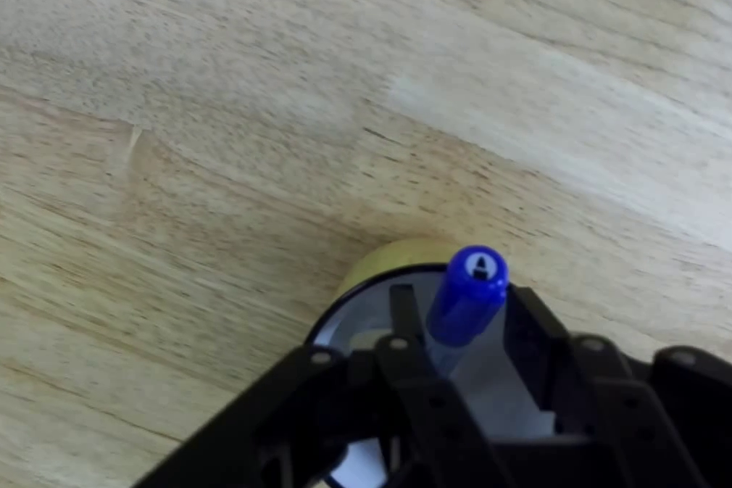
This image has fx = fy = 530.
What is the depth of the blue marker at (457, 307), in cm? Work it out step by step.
Real span: about 1.7 cm
Opposite edges: (435, 298), (490, 321)
Apparent span = sqrt((490 - 435)^2 + (321 - 298)^2) = 60 px
Depth = focal length * real span / apparent span = 530 * 1.7 / 60 = 15.0 cm
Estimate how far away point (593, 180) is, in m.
0.246
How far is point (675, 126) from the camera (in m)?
0.239
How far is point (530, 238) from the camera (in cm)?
25.2
